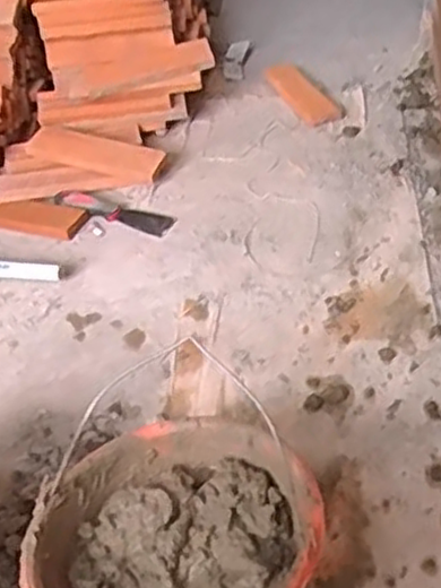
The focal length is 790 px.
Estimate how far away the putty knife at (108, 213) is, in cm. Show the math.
Edges: (55, 196), (170, 229)
Actual span parallel to the image plane ≈ 19.4 cm
Span in the image = √((170 - 55)² + (229 - 196)²) = 120 px
Distance = focal length × actual span / span in the image = 790 × 19.4 / 120 = 127.7 cm
